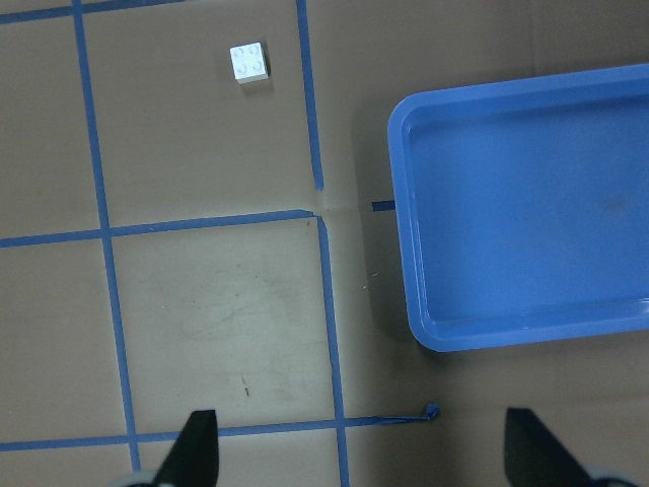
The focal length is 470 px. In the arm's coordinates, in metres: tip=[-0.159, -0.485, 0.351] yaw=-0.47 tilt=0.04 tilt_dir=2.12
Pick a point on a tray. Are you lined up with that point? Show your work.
Tray: at (521, 175)
Going straight down, the gripper lands at: (350, 269)
Gap right in the image ~ 0.184 m
Gap up in the image ~ 0.101 m
Image right, in the arm's axes = (cos(yaw), sin(yaw)) = (cos(-0.47), sin(-0.47)) = (0.892, -0.453)
Image up, in the arm's axes = (-sin(yaw), cos(yaw)) = (0.453, 0.892)
Move = gap right * image right + gap up * image up = 0.184 * (0.892, -0.453) + 0.101 * (0.453, 0.892) = (0.210, 0.007) m
Goal = tip + move = (-0.159, -0.485) + (0.210, 0.007) = (0.051, -0.478) m
Length of the move = sqrt(0.210**2 + 0.007**2) = 0.210 m
Lined up (within 0.02 m)? 0.210 >= 0.02, so no
